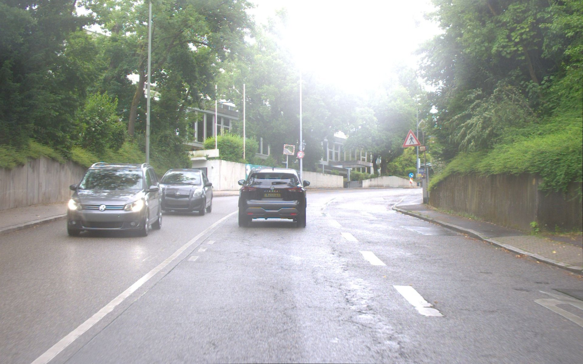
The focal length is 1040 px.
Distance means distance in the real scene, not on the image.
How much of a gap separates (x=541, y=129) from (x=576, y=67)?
3.21 metres

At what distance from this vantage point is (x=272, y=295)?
12376 millimetres

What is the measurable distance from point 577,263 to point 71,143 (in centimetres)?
2632

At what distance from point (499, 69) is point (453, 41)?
5.95m

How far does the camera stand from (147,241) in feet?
67.7

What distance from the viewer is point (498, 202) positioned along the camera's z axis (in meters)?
30.2

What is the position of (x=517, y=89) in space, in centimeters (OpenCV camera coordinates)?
(686, -266, 3126)

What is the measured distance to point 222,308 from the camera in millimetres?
11211

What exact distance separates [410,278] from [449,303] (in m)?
2.59

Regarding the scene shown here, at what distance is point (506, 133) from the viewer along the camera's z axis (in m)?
30.2

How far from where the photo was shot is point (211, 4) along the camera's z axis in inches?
2101

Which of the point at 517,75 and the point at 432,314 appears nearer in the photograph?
the point at 432,314

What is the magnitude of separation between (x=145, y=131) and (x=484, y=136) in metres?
31.8

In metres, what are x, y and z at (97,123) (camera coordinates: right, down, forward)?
(-7.53, -2.16, 40.83)

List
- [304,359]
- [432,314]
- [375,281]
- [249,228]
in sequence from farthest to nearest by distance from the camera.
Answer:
[249,228] → [375,281] → [432,314] → [304,359]

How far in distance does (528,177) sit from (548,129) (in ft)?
6.13

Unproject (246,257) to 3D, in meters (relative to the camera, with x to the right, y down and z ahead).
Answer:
(-0.72, 1.31, 17.38)

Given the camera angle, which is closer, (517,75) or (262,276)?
(262,276)

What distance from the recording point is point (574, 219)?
24.1 m

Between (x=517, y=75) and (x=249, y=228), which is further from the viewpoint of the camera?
(x=517, y=75)

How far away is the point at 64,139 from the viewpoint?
130 feet

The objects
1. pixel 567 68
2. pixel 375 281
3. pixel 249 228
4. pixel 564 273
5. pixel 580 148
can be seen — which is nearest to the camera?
pixel 375 281

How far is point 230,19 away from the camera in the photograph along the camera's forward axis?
187ft
